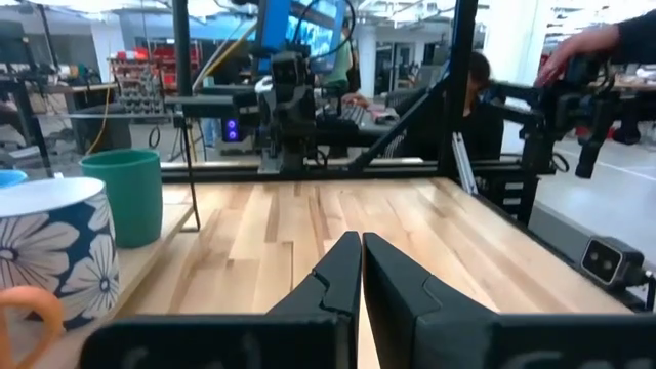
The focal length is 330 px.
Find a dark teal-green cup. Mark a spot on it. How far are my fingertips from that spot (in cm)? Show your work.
Where the fingertips would meet: pixel (361, 245), depth ≈ 11.0 cm
Dark teal-green cup: pixel (128, 169), depth ≈ 35.5 cm
Ahead = object depth - fingertip depth = 35.5 - 11.0 = 24.5 cm
Right of the fingertips ≈ -22.8 cm
Down from the fingertips ≈ -3.8 cm
Distance = √(ahead² + right² + down²) = √(24.5² + (-22.8)² + (-3.8)²) = 33.7 cm
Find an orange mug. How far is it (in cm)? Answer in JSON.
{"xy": [24, 296], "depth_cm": 18.5}
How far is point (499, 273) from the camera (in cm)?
34.3
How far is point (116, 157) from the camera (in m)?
0.39
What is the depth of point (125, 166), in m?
0.35
